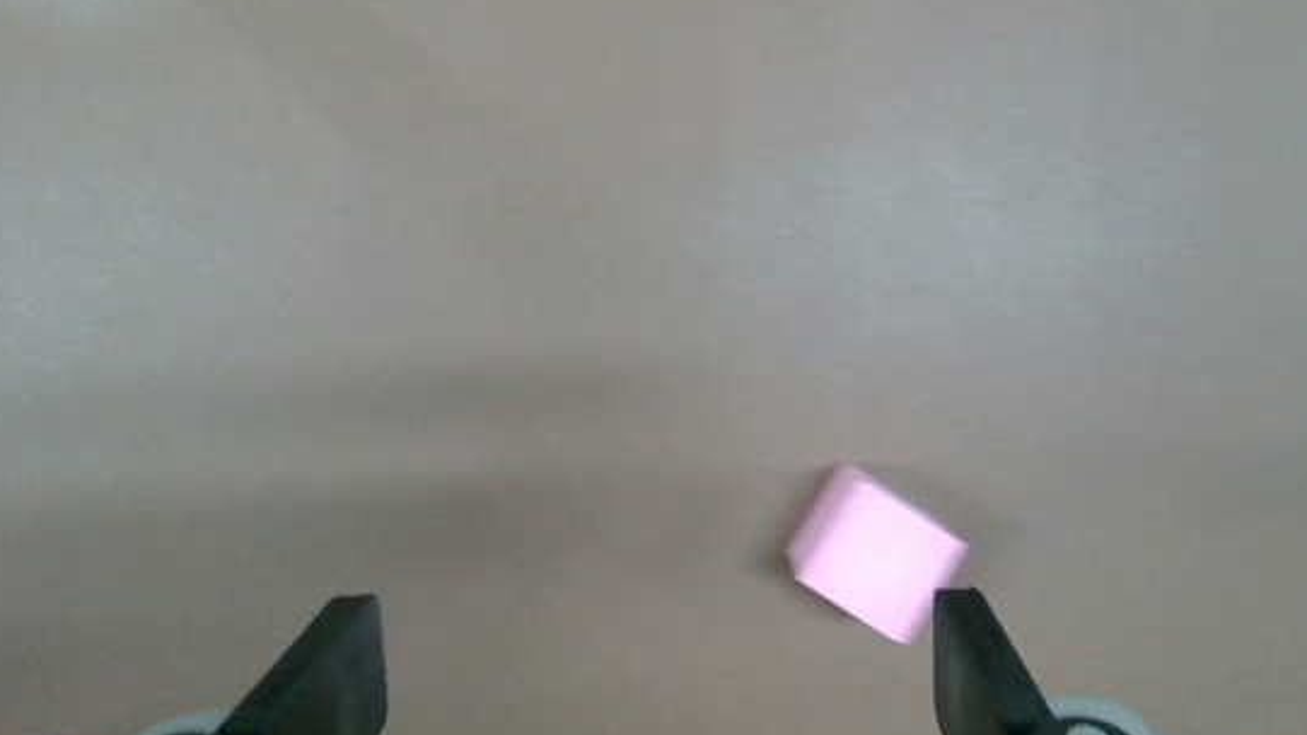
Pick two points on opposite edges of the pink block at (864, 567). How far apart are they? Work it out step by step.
Physical size: about 6.1 cm
Endpoints: (841, 605), (906, 504)
Size in the image = sqrt((906 - 841)^2 + (605 - 504)^2) = 120 px
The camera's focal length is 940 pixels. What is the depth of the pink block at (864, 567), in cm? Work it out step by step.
Depth = focal length * physical size / size in the image = 940 * 6.1 / 120 = 47.8 cm
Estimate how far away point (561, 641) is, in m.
0.523
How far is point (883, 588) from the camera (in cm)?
47.2
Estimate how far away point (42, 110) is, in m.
0.527
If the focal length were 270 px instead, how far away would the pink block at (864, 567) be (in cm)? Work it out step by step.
Depth = focal length * physical size / size in the image = 270 * 6.1 / 120 = 13.7 cm
